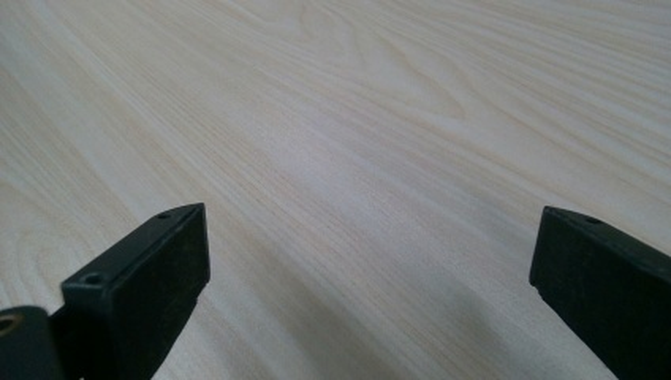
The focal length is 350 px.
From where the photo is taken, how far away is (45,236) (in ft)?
0.475

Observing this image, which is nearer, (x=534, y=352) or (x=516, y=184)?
(x=534, y=352)

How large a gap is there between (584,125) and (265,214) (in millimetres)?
145

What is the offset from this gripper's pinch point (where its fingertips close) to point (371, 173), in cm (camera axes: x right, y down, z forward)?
(0.7, -1.4, 3.6)

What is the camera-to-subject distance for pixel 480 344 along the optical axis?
0.113 metres

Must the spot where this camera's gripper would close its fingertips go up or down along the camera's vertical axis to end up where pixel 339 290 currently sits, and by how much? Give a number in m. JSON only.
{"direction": "down", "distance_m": 0.030}

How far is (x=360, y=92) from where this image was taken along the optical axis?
17.0 centimetres

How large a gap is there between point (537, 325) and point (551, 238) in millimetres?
51

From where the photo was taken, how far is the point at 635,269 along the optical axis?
0.061 meters

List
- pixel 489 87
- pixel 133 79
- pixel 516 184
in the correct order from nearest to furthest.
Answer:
pixel 516 184 < pixel 489 87 < pixel 133 79

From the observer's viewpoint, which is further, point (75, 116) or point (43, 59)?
point (43, 59)

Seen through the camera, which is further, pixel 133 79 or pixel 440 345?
pixel 133 79

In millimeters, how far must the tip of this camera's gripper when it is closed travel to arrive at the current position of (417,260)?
34

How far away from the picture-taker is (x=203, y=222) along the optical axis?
0.088 metres

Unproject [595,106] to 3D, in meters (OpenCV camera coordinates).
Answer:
(0.119, -0.038, 0.155)

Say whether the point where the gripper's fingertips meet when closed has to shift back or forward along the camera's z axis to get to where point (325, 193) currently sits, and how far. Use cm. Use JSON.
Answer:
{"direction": "forward", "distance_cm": 3.2}

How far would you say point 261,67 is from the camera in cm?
18.4

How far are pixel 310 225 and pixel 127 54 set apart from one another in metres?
0.156

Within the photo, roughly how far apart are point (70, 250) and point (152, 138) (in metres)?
0.060

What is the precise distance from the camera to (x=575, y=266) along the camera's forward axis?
7.4 centimetres

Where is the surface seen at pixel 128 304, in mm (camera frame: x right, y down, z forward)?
(-36, 20, 60)

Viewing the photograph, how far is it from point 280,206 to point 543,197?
0.106 m

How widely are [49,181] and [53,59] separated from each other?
9.1 centimetres

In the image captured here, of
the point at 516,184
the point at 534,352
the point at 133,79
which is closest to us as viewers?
the point at 534,352

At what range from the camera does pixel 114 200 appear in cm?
15.1

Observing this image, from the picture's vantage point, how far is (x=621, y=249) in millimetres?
65

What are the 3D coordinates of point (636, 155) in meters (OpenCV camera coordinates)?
(0.126, -0.014, 0.142)
